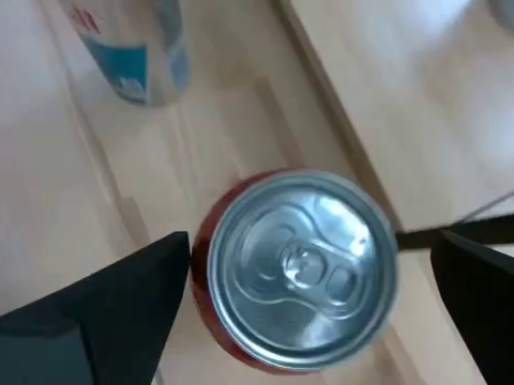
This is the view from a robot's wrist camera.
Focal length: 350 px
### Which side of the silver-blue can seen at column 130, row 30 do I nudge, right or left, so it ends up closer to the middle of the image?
left

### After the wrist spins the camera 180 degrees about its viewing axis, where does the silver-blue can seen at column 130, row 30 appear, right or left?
right

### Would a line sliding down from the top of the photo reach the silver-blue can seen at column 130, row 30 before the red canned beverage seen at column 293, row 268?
yes

